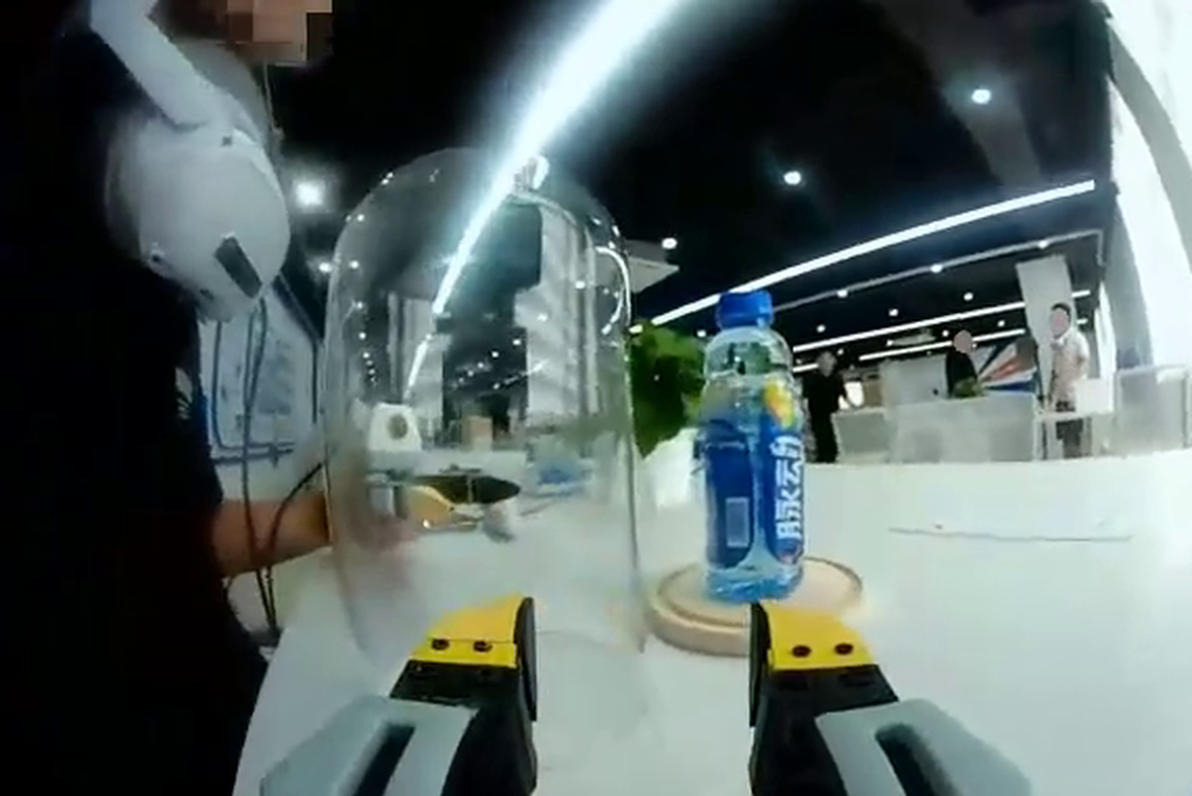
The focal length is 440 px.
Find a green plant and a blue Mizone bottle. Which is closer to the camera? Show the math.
Green plant: pixel (664, 358), depth ≈ 68.2 cm
Blue Mizone bottle: pixel (748, 400), depth ≈ 27.1 cm
Comparison: 27.1 < 68.2
Closer to the camera: blue Mizone bottle
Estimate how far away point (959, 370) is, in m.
3.191
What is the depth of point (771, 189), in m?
3.111
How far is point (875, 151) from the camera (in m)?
2.505
